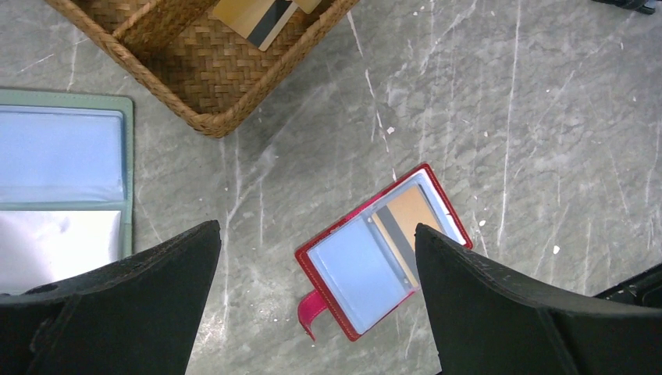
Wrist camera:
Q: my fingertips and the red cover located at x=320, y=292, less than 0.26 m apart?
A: yes
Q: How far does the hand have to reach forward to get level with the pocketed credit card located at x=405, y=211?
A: 0.11 m
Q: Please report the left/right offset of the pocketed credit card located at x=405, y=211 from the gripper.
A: right by 0.08 m
